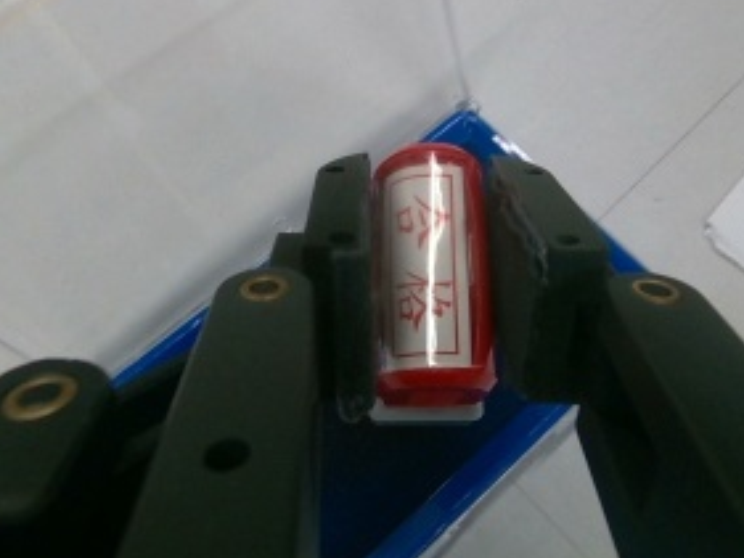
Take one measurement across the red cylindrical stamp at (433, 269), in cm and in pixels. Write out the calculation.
True span ≈ 4.9 cm
Endpoints: (431, 143), (437, 405)
Apparent span = √((437 − 431)² + (405 − 143)²) = 262 px
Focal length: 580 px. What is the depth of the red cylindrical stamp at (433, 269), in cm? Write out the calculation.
Depth = focal length × true span ÷ apparent span = 580 × 4.9 ÷ 262 = 10.8 cm
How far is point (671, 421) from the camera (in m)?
0.06
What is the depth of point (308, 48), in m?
0.20
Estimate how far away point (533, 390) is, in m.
0.09
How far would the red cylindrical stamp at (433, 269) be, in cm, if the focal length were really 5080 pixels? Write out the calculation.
Depth = focal length × true span ÷ apparent span = 5080 × 4.9 ÷ 262 = 95.0 cm
